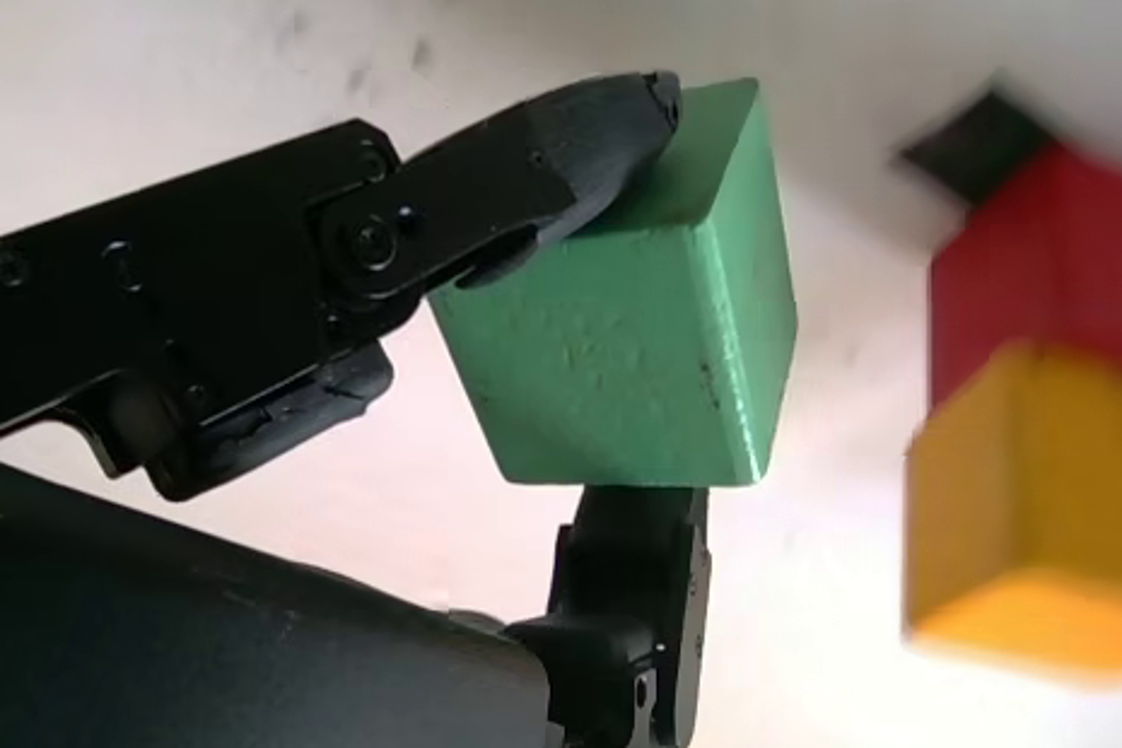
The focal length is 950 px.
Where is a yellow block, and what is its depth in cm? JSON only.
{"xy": [1062, 478], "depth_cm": 17.3}
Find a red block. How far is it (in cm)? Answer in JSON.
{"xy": [1094, 259], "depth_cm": 18.8}
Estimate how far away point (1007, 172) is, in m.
0.21
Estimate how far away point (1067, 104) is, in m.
0.19
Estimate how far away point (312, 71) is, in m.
0.23
